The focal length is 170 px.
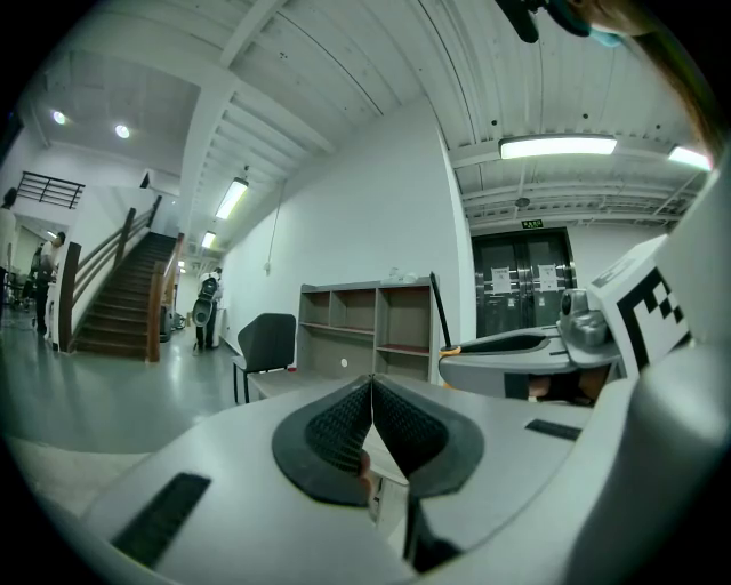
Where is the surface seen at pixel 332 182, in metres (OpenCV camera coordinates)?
(-0.295, -0.940, 1.327)

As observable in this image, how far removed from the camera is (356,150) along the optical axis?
1214mm

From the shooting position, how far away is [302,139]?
55.72 inches

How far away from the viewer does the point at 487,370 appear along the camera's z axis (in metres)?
0.101

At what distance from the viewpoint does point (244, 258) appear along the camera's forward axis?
247.1cm

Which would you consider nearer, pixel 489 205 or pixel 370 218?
pixel 370 218

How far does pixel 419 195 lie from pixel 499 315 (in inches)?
112.68

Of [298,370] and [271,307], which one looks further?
[271,307]

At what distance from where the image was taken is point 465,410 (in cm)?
5.6

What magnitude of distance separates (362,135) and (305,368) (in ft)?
6.406

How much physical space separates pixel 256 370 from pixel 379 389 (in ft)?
4.065

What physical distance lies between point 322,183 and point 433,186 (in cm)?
107.7

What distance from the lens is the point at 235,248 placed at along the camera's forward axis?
3.002m

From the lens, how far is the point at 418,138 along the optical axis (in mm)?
886

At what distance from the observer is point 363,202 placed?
107.5cm

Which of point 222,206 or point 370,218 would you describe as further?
point 222,206

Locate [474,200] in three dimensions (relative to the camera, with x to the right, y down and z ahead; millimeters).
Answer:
(1535, -1301, 2070)

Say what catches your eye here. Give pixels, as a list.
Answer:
- staircase (120, 301)
